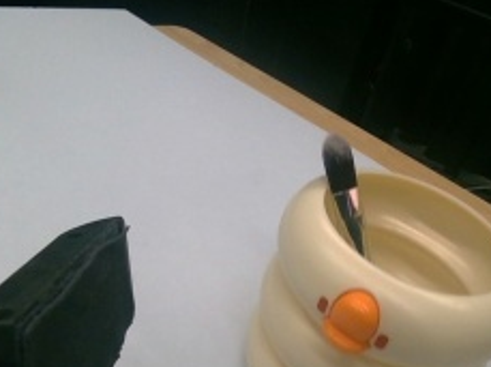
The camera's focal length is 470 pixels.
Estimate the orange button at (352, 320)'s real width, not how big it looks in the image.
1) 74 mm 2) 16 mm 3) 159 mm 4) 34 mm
2)
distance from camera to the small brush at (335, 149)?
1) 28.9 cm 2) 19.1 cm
2)
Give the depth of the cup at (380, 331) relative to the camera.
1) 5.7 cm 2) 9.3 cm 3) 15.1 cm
3)
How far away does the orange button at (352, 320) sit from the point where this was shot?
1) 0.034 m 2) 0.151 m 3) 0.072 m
2)
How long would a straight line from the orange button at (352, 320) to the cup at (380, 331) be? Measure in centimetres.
1.0 cm
